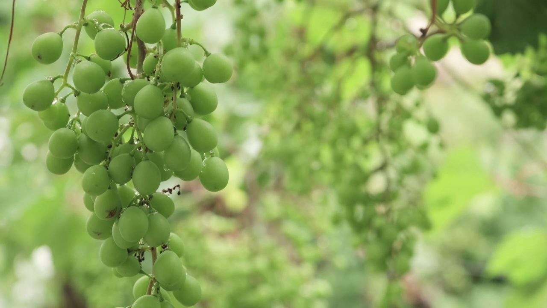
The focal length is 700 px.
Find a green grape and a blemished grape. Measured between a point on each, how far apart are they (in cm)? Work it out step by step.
Green grape: pixel (157, 230), depth ≈ 33.3 cm
Blemished grape: pixel (150, 26), depth ≈ 32.7 cm
Difference across the image ≈ 9.6 cm
Depth difference = 33.3 - 32.7 = 0.6 cm
Distance = √(difference across the image² + depth difference²) = √(9.6² + 0.6²) = 9.6 cm
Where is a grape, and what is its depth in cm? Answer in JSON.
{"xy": [146, 177], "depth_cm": 32.5}
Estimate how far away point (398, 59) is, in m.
0.398
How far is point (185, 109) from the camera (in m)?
0.341
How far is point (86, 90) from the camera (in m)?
0.337
